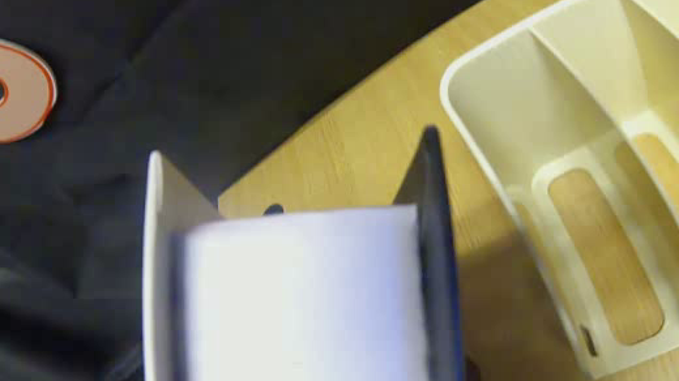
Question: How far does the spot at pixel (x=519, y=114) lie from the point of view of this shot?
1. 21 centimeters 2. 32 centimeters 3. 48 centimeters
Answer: 2

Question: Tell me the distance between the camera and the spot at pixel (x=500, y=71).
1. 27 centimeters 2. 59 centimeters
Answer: 1

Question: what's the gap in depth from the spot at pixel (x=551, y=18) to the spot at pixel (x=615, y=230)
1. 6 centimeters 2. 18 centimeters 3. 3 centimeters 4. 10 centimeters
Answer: 4

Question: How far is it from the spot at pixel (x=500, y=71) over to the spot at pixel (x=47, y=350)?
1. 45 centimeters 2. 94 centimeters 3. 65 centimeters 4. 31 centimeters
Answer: 2

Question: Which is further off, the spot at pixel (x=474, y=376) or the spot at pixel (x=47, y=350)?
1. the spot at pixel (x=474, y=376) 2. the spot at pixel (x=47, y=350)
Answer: 2

